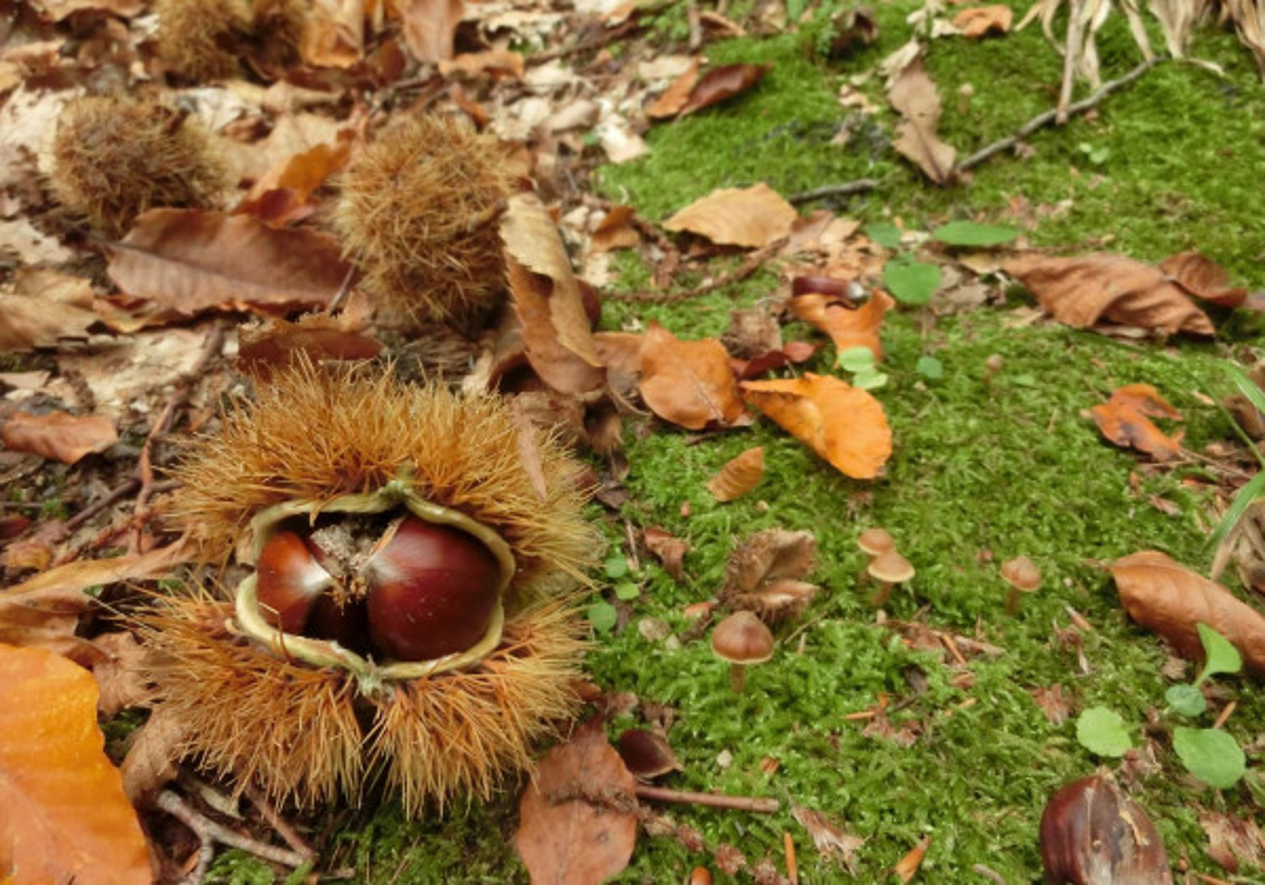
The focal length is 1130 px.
**Question:** Quick check: width of the small green plant at (1183,704)?
(A) 36 mm (B) 53 mm
**Answer:** (A)

**Question:** the spiny chestnut husk at (374,593) how wide
(A) 193 mm (B) 91 mm
**Answer:** (B)

**Question:** Depth of the curled dead leaf at (1110,293) from the viewer?
(A) 610 mm (B) 319 mm (C) 167 mm (D) 87 mm
**Answer:** (B)

**Question:** What distance is there between the fallen leaf at (224,264) and the spiny chestnut husk at (374,593)?
(A) 31 mm (B) 173 mm (C) 55 mm (D) 97 mm
**Answer:** (B)

**Question:** How long does the fallen leaf at (224,264) measure from end to end?
(A) 74 mm (B) 437 mm (C) 242 mm (D) 133 mm
**Answer:** (A)

